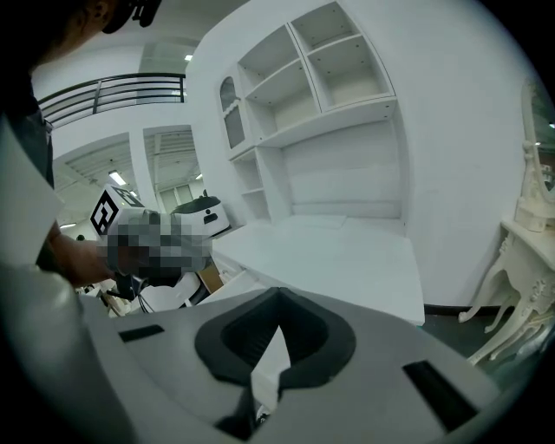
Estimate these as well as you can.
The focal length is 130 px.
Please tell me the depth of point 378,271 as seen from the camera.
[A] 304 mm
[B] 215 mm
[C] 108 mm
[D] 152 mm
A
If you measured from the camera, would point 206,190 or point 313,220 be closer?
[A] point 313,220
[B] point 206,190
A
At what distance from the camera does point 349,259 appear?
[A] 47 mm
[B] 192 mm
[C] 388 mm
[D] 95 mm
C
Find the depth of point 319,230.
[A] 1344 mm
[B] 644 mm
B
For this photo, is point 276,277 or point 395,209 closer to the camera?
[A] point 395,209
[B] point 276,277
B
What is the distance between point 276,277 and point 313,220, measured point to point?
[A] 268 mm
[B] 486 mm
[C] 883 mm
B
How much distance lies between point 395,209 and point 206,190, point to point?
[A] 1411 mm
[B] 3767 mm
[C] 2306 mm
C
